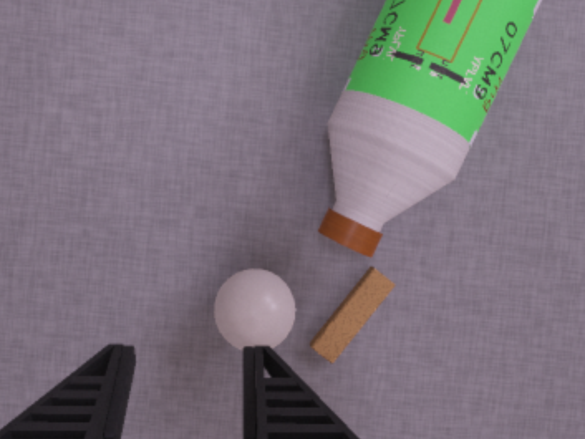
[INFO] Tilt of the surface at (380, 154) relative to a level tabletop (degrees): 36
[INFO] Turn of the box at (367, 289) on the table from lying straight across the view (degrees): 51
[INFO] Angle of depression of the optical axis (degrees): 82
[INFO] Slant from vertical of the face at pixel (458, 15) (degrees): 79
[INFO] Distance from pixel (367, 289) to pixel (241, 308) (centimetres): 7.7
